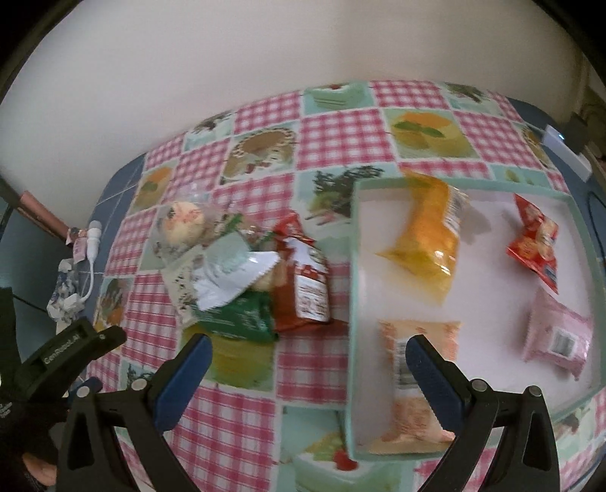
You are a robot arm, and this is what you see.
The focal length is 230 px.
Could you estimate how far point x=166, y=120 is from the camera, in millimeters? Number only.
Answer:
405
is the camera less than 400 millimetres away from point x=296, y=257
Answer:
yes
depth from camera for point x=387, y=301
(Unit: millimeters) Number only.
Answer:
178
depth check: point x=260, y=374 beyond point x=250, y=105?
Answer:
no
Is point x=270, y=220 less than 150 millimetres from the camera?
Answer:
no
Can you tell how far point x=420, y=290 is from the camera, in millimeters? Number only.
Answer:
174
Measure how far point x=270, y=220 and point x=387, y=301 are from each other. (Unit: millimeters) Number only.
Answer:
147
